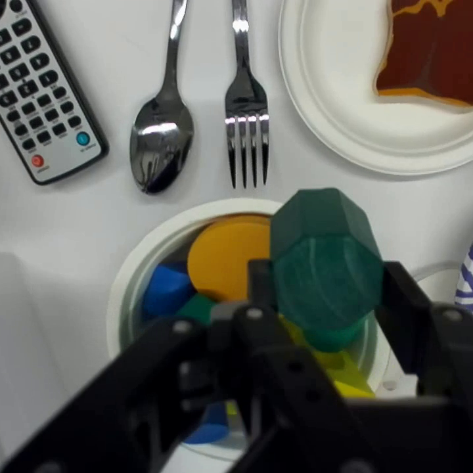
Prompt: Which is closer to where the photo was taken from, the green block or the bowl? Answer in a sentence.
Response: Between the green block and the bowl, the one closer to the camera is the green block.

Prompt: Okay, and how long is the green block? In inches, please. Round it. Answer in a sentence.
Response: The longest measurement of the green block is around 2 in.

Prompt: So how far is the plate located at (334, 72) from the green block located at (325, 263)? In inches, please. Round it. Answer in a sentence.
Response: Taking depth into account, the plate and the green block are 6 in apart.

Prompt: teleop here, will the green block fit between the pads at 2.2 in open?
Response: yep

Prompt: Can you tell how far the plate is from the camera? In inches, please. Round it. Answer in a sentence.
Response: The plate sits 11 in from the camera.

